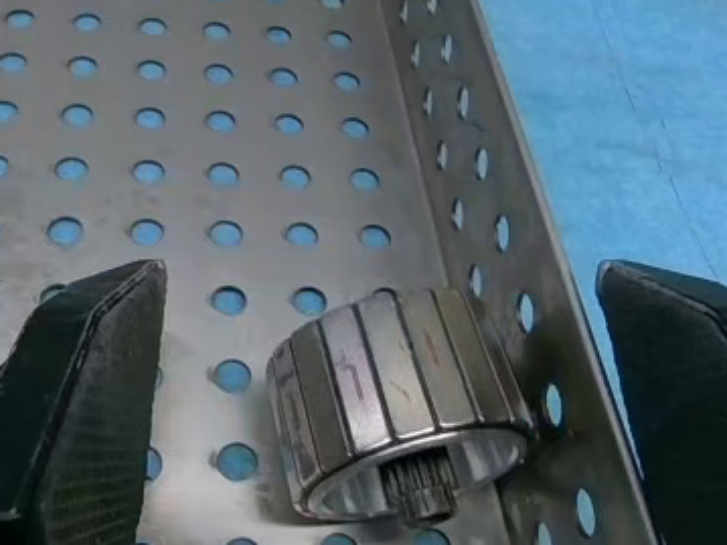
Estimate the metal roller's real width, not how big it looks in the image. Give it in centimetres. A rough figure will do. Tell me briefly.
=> Roughly 3 centimetres.
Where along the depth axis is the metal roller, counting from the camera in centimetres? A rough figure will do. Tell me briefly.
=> About 10 centimetres from the camera.
